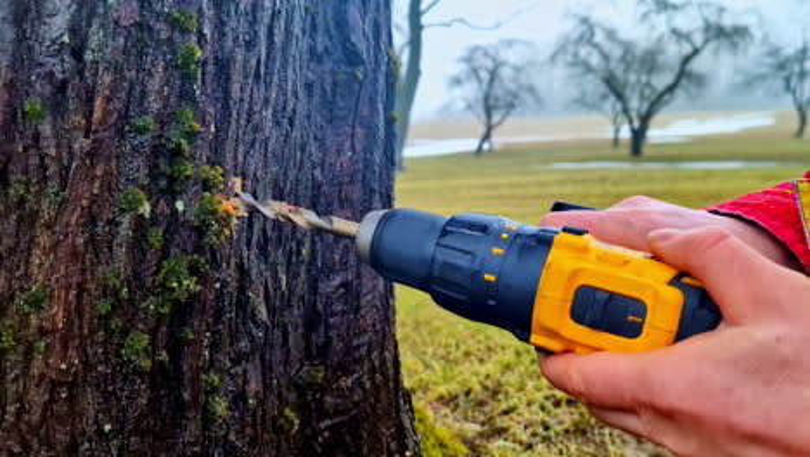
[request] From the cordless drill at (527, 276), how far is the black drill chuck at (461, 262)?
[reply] 0.029 m
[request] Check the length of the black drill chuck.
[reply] 0.080 m
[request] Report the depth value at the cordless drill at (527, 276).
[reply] 0.295 m
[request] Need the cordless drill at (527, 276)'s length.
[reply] 0.205 m
